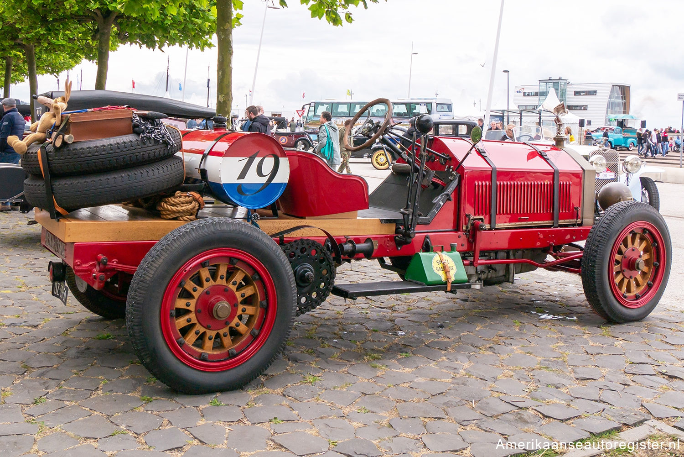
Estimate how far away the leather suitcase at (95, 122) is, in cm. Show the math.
Edges: (67, 128), (131, 121)
Real span ≈ 35.9 cm
Span in pixels = √((131 − 67)² + (128 − 121)²) = 64 px
Focal length ≈ 620 px
Distance from the camera = focal length × real span / span in pixels = 620 × 35.9 / 64 = 347.8 cm
